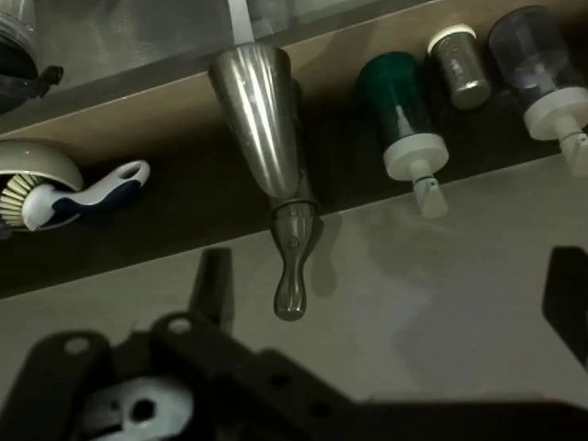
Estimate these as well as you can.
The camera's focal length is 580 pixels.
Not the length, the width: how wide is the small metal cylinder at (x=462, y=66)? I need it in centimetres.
3.8 centimetres
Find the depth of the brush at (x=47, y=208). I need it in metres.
0.610 metres
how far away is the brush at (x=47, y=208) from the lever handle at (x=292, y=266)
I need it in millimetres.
288 millimetres
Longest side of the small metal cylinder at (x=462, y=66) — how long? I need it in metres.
0.081 metres
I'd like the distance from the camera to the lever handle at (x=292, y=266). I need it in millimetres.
482 millimetres
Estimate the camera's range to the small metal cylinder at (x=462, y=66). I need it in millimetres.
548 millimetres
